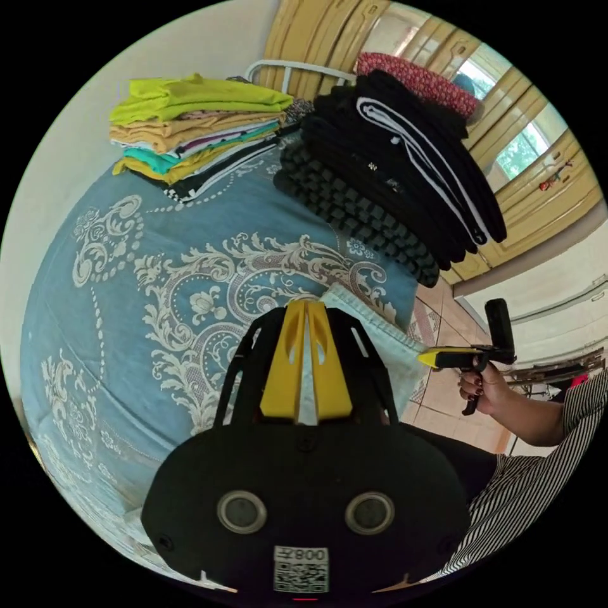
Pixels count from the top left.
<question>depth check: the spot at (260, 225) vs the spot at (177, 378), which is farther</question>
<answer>Comparing how far the spot at (260, 225) and the spot at (177, 378) are from the camera, the farther is the spot at (260, 225).</answer>
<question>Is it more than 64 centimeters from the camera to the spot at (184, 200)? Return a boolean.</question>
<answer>False</answer>
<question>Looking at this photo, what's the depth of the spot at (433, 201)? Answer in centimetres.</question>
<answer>Along the camera's viewing axis, the spot at (433, 201) is 30.3 centimeters out.</answer>
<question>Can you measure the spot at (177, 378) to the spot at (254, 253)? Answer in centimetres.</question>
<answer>The spot at (254, 253) lies at a distance from the spot at (177, 378) of about 31.8 centimeters.</answer>
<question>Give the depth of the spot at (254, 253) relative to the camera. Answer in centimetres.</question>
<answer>As far as I can tell, the spot at (254, 253) is 38.3 centimeters from the camera.</answer>
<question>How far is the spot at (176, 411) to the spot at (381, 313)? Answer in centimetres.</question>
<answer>A straight line from the spot at (176, 411) to the spot at (381, 313) would be 51.7 centimeters long.</answer>
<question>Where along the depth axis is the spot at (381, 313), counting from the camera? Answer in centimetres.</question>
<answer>The picture puts the spot at (381, 313) at a depth of 41.7 centimeters.</answer>
